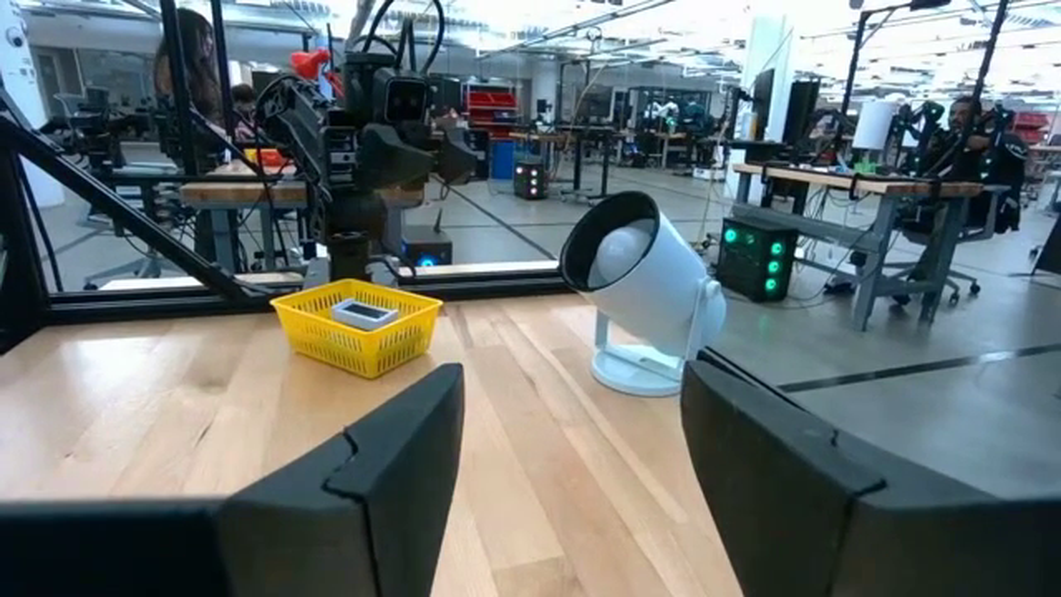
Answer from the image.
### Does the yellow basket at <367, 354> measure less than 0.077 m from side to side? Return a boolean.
false

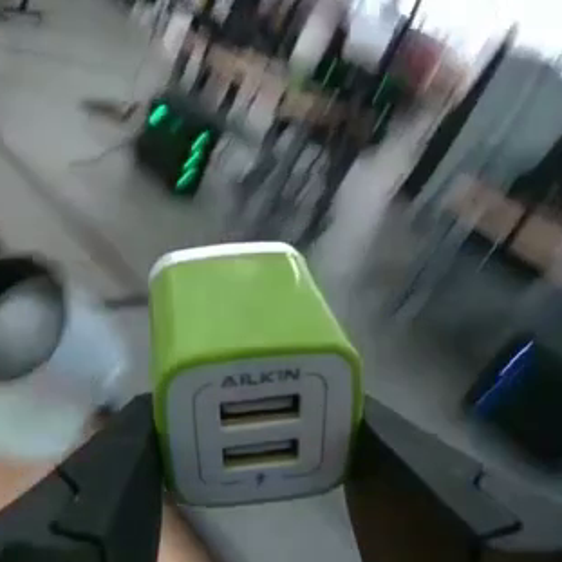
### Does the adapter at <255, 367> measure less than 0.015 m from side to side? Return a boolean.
false

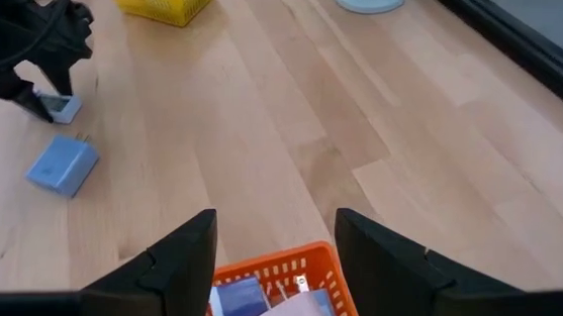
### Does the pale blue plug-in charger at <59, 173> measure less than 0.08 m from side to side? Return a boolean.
true

